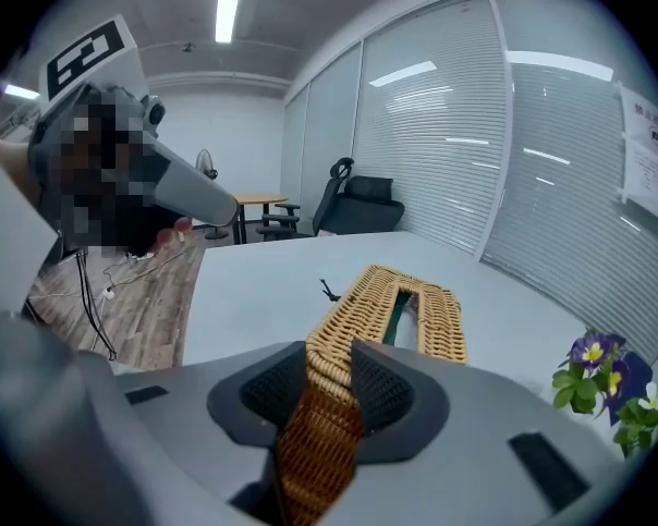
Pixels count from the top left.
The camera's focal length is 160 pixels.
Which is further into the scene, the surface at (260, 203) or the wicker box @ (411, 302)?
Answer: The surface at (260, 203).
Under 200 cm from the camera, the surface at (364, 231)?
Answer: Yes.
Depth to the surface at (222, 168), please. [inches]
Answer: 95.6 in.
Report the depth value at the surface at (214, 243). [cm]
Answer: 214.5 cm.
